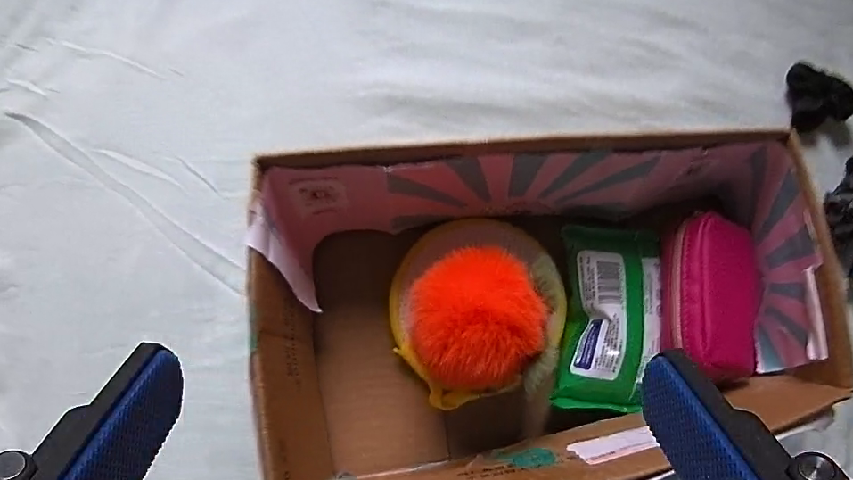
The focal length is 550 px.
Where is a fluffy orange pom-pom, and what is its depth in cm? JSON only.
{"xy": [475, 307], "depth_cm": 26.0}
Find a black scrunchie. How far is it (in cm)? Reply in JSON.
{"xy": [816, 97], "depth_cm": 37.1}
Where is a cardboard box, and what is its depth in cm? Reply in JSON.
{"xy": [356, 448], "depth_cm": 30.5}
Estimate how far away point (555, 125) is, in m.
0.372
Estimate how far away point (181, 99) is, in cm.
38.2
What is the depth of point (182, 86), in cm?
38.7
